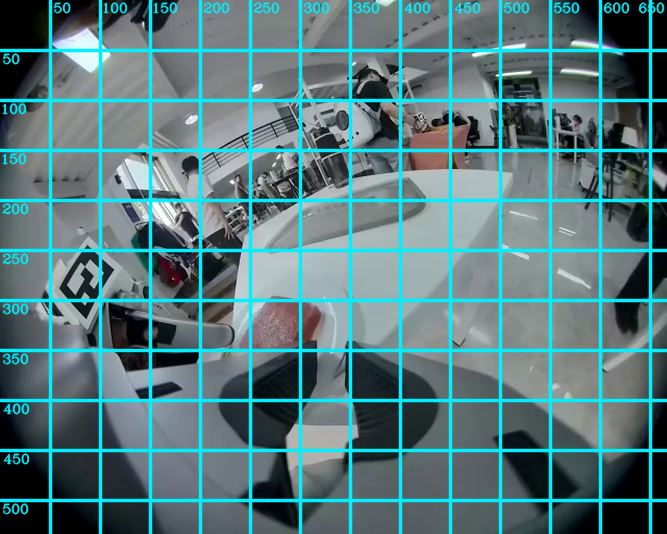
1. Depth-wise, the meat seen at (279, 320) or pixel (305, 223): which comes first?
The meat seen at (279, 320).
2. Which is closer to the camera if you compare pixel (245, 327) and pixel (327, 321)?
Pixel (327, 321).
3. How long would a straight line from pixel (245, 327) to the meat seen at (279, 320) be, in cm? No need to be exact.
Approx. 6 centimeters.
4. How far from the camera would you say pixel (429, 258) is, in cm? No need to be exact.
Approx. 15 centimeters.
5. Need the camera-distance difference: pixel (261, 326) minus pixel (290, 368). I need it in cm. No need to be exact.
Approx. 6 centimeters.
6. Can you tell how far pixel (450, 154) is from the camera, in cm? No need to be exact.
Approx. 104 centimeters.
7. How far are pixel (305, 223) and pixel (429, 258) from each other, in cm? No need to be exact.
Approx. 32 centimeters.
